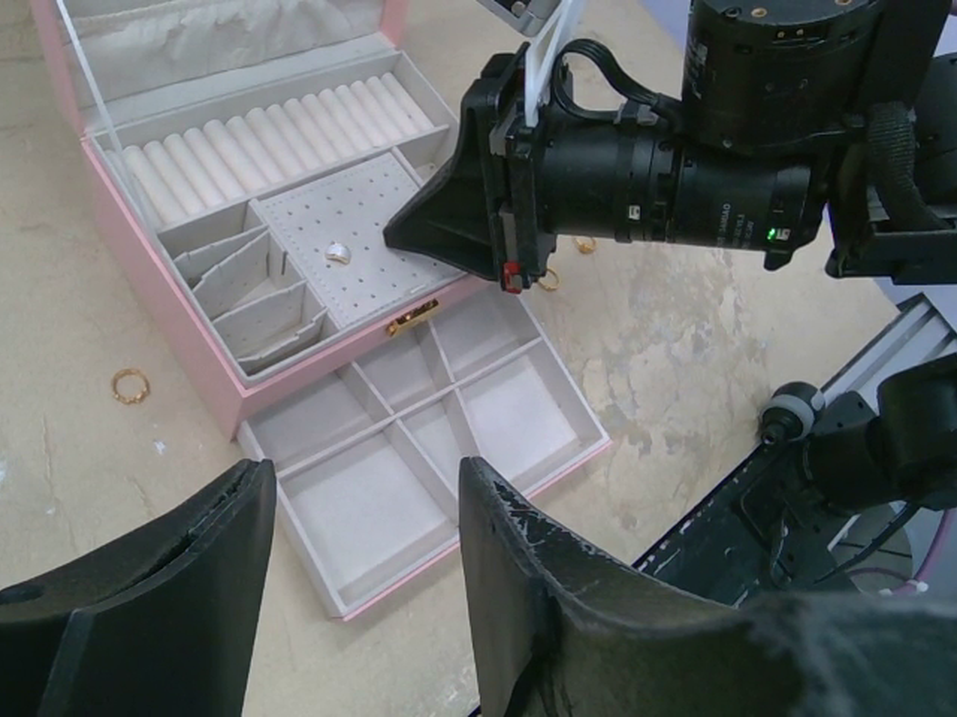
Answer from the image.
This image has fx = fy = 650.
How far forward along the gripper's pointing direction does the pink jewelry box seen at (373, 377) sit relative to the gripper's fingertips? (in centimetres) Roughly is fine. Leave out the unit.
20
